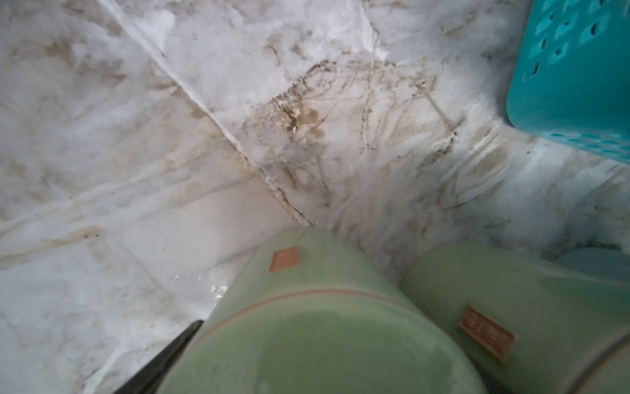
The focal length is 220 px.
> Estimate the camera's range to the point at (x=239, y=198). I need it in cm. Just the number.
12.3
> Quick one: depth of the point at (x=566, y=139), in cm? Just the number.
11.0
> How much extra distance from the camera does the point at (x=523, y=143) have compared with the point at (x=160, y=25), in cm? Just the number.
2.1
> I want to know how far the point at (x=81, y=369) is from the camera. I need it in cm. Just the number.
12.4
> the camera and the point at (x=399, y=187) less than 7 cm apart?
no
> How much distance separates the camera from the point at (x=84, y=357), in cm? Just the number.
12.3
